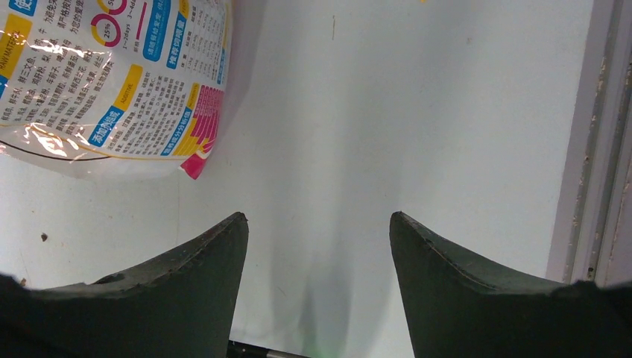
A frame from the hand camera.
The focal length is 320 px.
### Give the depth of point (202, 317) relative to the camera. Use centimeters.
roughly 9.3 cm

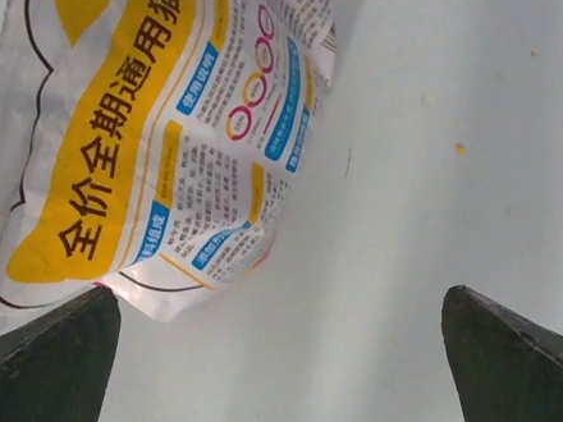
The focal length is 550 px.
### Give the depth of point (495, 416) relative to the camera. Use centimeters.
roughly 11.1 cm

